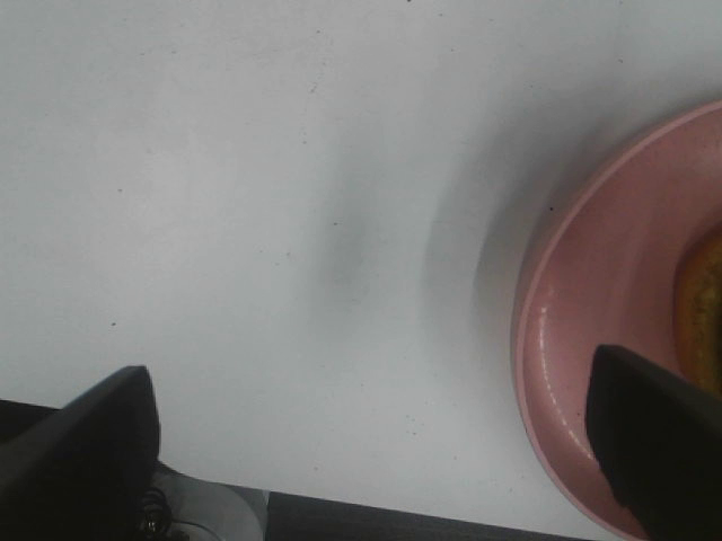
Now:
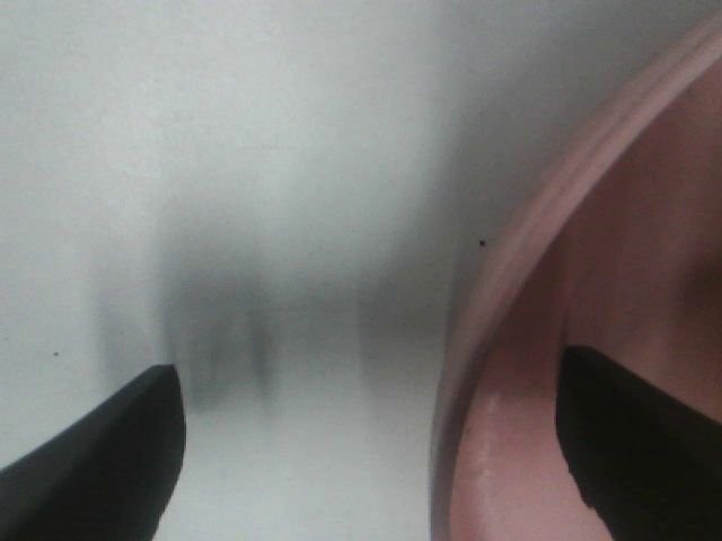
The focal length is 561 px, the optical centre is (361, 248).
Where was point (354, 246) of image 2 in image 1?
[503, 205]
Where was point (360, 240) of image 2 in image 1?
[506, 203]
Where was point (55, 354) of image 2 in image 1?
[354, 229]
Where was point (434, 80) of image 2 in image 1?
[554, 137]
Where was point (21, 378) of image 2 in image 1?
[336, 237]
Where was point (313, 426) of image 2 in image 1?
[461, 293]
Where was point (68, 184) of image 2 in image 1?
[388, 151]
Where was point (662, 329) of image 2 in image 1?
[638, 274]
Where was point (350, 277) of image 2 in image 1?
[497, 220]
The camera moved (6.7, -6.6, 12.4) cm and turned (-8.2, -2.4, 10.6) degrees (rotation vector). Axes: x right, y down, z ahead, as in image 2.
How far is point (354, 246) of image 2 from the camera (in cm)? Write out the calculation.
Same point in image 1: (503, 205)
Lens distortion: small
Without the rotation = (503, 205) rotated by (8.2, 2.4, -10.6) degrees = (514, 93)
Disparity in x = 514 - 354 = 160 px
Pixels from centre = 514 - 361 = 153 px
Depth = (focal length * move right - pixels from centre * move ahead) / disparity = (561 * 6.7 - 153 * 12.4) / 160 = (3758.7 - 1897.2) / 160 = 1861.5 / 160 = 11.6 cm
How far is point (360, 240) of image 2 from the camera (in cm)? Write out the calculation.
Same point in image 1: (506, 203)
Lens distortion: small
Without the rotation = (506, 203) rotated by (8.2, 2.4, -10.6) degrees = (517, 91)
Disparity in x = 517 - 360 = 157 px
Pixels from centre = 517 - 361 = 156 px
Depth = (focal length * move right - pixels from centre * move ahead) / disparity = (561 * 6.7 - 156 * 12.4) / 157 = (3758.7 - 1934.4) / 157 = 1824.3 / 157 = 11.6 cm
